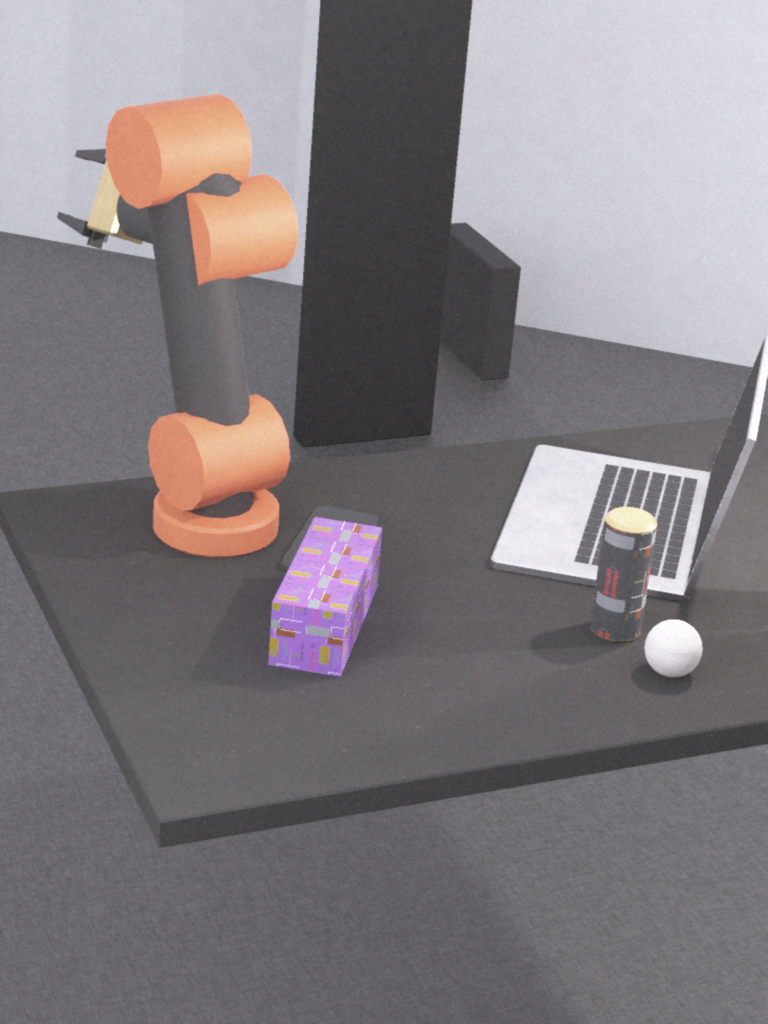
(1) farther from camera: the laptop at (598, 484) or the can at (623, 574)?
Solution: The laptop.
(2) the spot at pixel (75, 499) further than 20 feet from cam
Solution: No.
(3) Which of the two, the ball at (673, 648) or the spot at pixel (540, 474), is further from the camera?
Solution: The spot at pixel (540, 474).
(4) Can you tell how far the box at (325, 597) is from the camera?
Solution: 6.7 feet.
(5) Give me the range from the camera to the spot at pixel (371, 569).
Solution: 7.0 feet.
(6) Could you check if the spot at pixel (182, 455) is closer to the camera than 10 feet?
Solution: Yes.
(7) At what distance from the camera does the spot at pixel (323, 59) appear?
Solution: 12.6 feet.
